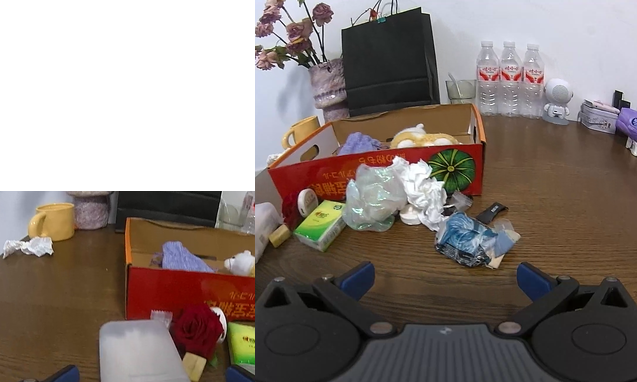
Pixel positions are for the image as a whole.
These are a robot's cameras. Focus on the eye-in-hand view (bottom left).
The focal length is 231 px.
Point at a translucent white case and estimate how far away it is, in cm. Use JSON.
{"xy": [141, 368], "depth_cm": 16.2}
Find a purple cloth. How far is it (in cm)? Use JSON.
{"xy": [181, 257], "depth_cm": 37.4}
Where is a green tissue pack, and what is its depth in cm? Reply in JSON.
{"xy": [252, 348], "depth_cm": 22.1}
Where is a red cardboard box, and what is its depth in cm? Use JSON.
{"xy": [216, 291], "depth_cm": 25.4}
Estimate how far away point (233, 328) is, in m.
0.25
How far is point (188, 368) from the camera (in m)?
0.20
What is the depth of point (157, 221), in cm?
42.1
